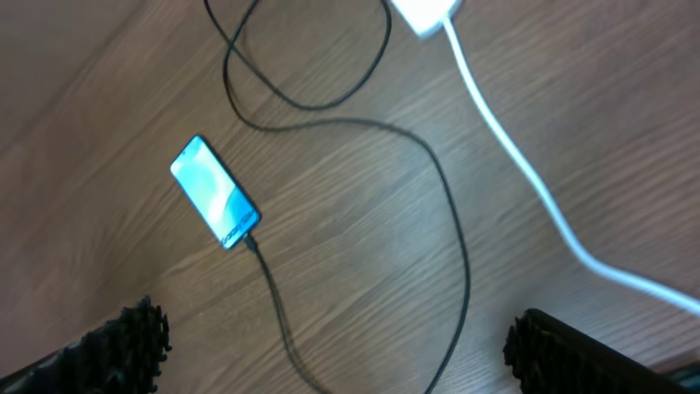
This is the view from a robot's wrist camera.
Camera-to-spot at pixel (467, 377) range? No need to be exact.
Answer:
Approx. 39 cm
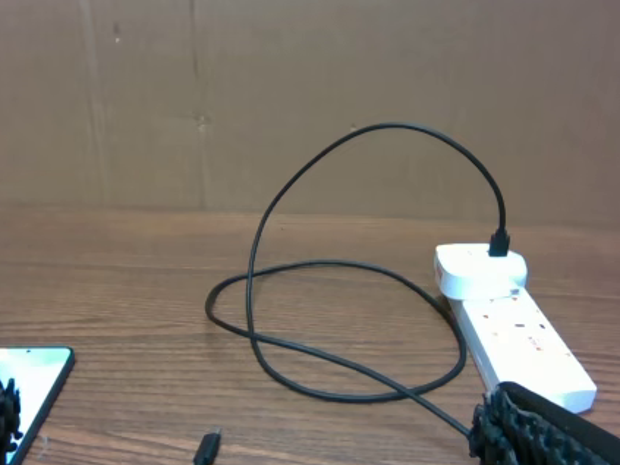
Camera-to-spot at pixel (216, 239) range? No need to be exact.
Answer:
Approx. 56 cm
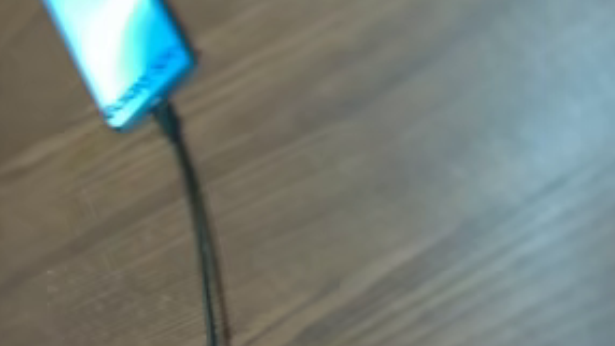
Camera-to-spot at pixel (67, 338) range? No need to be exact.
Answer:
Approx. 47 cm
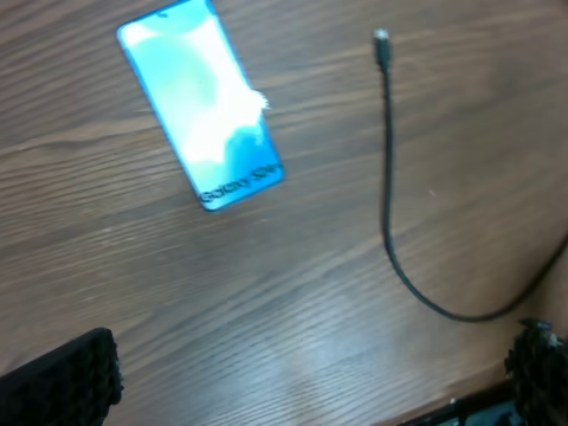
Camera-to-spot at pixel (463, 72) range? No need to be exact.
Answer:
Approx. 34 cm
